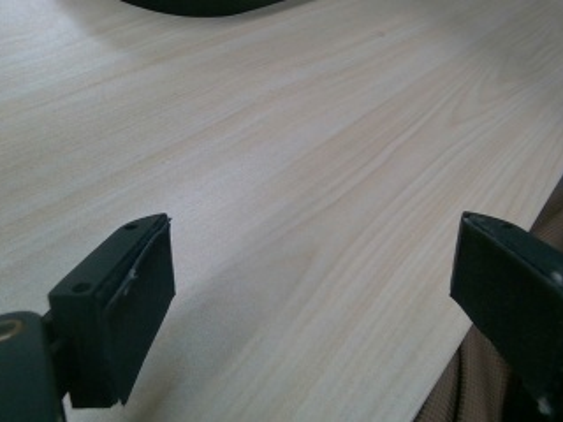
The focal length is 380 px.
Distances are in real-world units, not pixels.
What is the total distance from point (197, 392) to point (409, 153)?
0.161 metres

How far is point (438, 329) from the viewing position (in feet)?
0.539

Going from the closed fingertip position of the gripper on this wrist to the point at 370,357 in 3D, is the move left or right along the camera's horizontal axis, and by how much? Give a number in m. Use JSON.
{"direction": "right", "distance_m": 0.027}

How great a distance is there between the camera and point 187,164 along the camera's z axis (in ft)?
0.544

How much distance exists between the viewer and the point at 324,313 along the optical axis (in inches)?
5.98

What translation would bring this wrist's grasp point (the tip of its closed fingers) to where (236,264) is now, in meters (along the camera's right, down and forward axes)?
(-0.026, 0.014, 0.037)

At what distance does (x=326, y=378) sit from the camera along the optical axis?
14.0 cm

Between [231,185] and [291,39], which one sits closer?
[231,185]

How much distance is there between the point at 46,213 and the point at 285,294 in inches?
3.70

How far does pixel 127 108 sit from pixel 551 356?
0.563 ft

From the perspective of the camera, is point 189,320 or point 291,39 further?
point 291,39

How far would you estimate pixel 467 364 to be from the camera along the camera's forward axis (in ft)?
0.547

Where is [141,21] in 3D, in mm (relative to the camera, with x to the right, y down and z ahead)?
(-74, -100, 200)

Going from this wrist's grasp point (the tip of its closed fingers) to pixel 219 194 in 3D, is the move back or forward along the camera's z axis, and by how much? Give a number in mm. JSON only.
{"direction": "forward", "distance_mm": 50}

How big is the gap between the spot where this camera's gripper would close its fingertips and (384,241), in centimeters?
7.6

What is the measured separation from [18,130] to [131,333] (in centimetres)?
11.9

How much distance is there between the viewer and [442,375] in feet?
0.518

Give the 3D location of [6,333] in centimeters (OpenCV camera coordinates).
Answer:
(-4.5, 2.0, 6.2)

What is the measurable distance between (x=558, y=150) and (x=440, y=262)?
0.507ft

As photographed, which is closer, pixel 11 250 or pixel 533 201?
pixel 11 250

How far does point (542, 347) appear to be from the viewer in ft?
0.227

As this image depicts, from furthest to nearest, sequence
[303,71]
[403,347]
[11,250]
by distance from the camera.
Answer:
[303,71] > [403,347] > [11,250]

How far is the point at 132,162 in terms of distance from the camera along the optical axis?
6.22 inches

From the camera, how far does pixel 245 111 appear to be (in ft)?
0.626

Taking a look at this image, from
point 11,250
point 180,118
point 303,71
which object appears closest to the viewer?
point 11,250

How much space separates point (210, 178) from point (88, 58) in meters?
0.083

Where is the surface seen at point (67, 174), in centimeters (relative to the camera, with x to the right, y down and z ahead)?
(-8.3, -1.4, 14.7)
